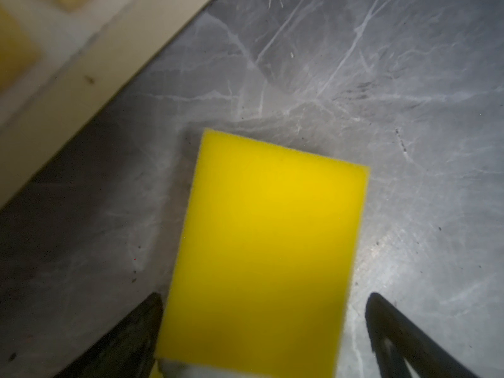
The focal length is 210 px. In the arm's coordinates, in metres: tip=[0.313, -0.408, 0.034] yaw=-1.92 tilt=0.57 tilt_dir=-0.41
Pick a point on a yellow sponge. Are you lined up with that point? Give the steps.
Yellow sponge: pixel (254, 312)
Spot straight below the gripper: (263, 307)
Offset right in the image ≈ -0.004 m
Offset up in the image ≈ 0.004 m
Image right, in the arm's axes = (cos(yaw), sin(yaw)) = (cos(-1.92), sin(-1.92)) = (-0.342, -0.940)
Image up, in the arm's axes = (-sin(yaw), cos(yaw)) = (0.940, -0.342)
Move = offset right · image right + offset up · image up = -0.004 · (-0.342, -0.940) + 0.004 · (0.940, -0.342) = (0.005, 0.002) m
Goal = tip + move = (0.313, -0.408) + (0.005, 0.002) = (0.318, -0.406) m
Length of the move = √(0.005² + 0.002²) = 0.005 m
Lined up (within 0.02 m)? 0.005 < 0.02, so yes
